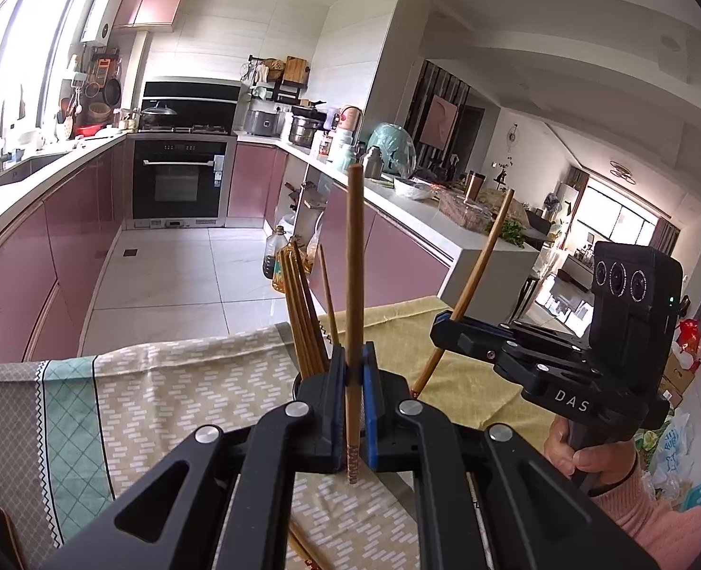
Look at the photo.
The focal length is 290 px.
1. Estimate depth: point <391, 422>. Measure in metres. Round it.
0.08 metres.
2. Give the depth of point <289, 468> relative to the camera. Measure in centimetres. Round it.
6 centimetres.
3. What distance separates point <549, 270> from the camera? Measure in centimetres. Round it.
492 centimetres.
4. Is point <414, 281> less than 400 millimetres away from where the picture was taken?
No.
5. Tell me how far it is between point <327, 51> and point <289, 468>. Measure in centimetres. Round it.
282 centimetres.
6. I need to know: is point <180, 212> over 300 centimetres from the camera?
No.
